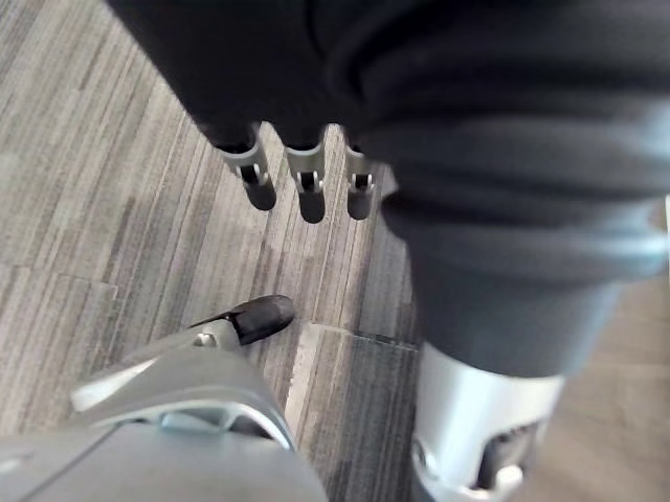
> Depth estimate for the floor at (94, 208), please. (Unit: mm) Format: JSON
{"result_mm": 507}
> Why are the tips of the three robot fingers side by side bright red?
They aren't red; the tips of those three fingers are dark grey or black.
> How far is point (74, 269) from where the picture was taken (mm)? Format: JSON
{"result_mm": 487}
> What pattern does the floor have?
Striped
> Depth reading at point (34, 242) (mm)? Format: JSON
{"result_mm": 478}
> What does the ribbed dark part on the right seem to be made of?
It seems to be made of rubber or a soft plastic.
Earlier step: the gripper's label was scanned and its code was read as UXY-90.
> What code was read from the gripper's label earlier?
The code read from the gripper's label was UXY-90.
